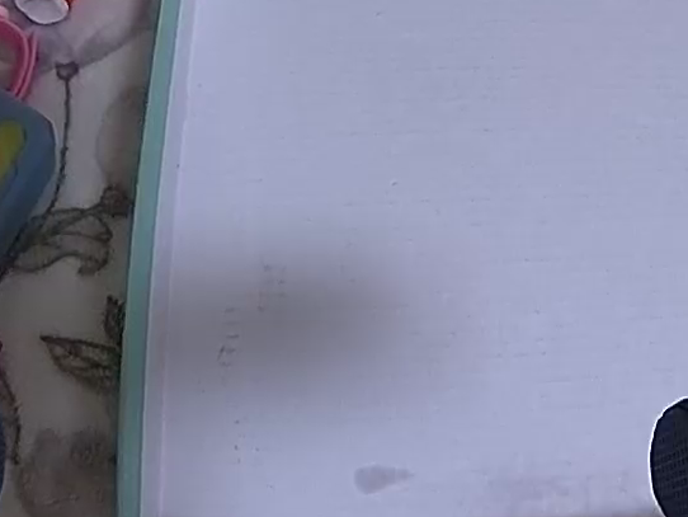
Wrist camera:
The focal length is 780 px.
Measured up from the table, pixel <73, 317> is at 0 mm.
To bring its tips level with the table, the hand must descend 89 mm.
